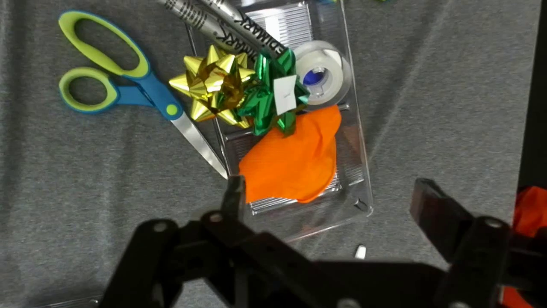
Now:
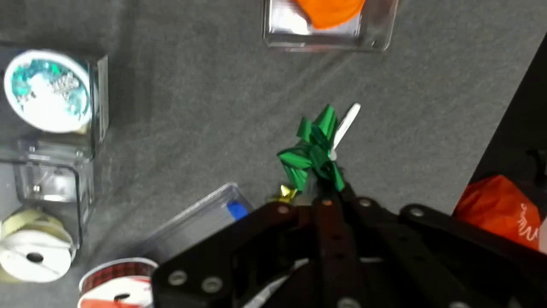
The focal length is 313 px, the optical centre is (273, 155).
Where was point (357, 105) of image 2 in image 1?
[361, 247]
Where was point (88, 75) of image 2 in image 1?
out of view
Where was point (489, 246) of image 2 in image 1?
on the gripper
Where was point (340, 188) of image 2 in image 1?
on the gripper
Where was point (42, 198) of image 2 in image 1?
out of view
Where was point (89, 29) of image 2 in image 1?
[83, 272]
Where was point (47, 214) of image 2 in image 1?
out of view
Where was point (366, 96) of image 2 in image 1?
[366, 234]
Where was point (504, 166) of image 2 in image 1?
[530, 178]
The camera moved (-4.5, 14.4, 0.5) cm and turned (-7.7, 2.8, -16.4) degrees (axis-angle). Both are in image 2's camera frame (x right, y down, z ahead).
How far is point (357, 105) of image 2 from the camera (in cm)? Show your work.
Same point in image 1: (361, 247)
Lens distortion: small
Without the rotation = (361, 247) rotated by (7.7, -2.8, 16.4) degrees = (320, 220)
Parallax in y = 220 − 105 = 115 px
Pixels from centre = 220 − 155 = 65 px
Depth = (focal length × move down − pixels from centre × move ahead) / parallax = (313 × 14.4 − 65 × 0.5) / 115 = (4507.2 − 32.5) / 115 = 4474.7 / 115 = 38.9 cm
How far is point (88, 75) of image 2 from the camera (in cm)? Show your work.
Same point in image 1: out of view, so can't triangulate
Estimated depth ≈ 29.1 cm
